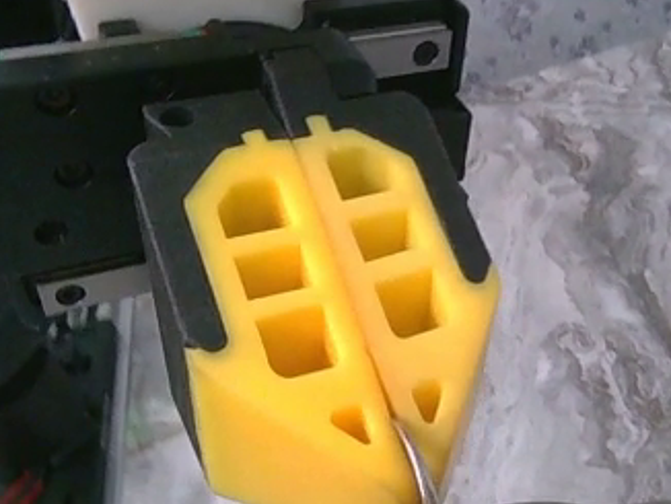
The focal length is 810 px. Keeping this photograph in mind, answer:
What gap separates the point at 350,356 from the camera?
0.388ft

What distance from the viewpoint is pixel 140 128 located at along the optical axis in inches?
5.90

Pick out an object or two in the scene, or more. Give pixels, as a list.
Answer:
- thin silver keyring (427, 490)

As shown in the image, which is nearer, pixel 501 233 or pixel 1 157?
pixel 1 157

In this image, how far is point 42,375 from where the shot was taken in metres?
0.466

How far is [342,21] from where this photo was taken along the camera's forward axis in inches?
6.51

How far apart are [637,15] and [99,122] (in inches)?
28.03

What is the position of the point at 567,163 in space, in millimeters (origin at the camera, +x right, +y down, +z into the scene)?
(174, -67, 590)

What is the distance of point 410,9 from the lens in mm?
169

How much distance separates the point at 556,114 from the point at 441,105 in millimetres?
490

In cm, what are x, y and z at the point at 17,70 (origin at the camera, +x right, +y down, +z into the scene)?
(-5.2, -3.0, 13.9)

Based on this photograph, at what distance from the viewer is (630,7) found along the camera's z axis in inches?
29.01

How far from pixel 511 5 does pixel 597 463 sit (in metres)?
0.468

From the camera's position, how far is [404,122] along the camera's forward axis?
14.1 centimetres

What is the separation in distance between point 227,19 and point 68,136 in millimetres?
37

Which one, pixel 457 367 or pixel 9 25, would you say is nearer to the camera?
pixel 457 367

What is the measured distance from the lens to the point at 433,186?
13.5cm

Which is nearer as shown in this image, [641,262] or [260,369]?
[260,369]
